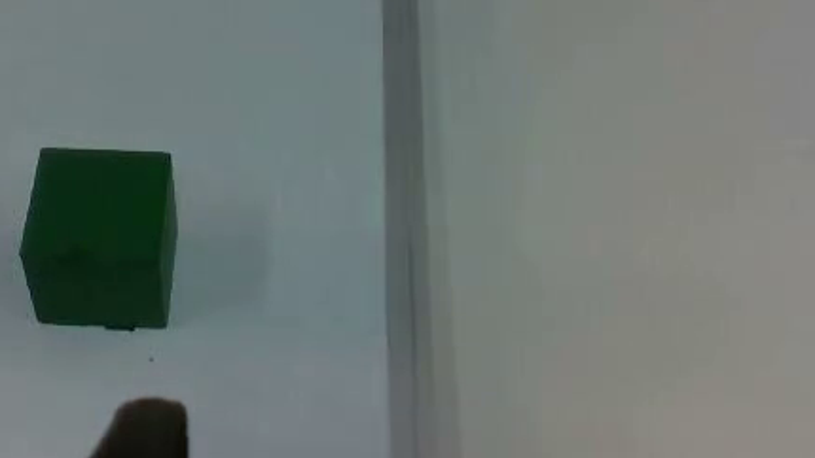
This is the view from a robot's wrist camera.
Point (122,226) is five centimetres above the table.
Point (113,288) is three centimetres above the table.
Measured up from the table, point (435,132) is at zero centimetres.
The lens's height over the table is thirty-seven centimetres.
